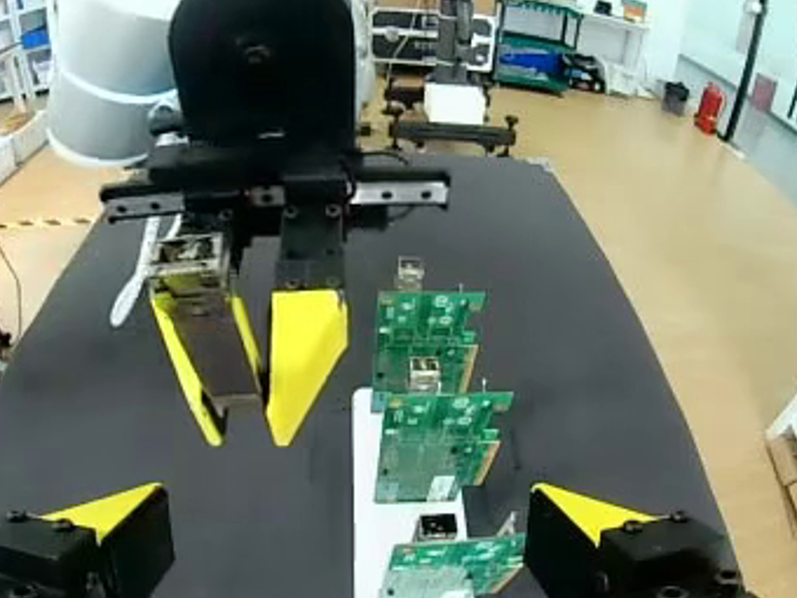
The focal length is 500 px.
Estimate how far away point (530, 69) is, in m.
3.548
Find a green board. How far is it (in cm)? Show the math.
Position in the image: (437, 446)
Edge pixels: (380, 446), (498, 446)
Size in pixels = 498 - 380 = 118 px
True size ~ 6.8 cm
Distance = focal length * true size / size in pixels = 500 * 6.8 / 118 = 28.8 cm
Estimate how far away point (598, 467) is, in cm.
36.9
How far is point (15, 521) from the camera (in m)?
0.067
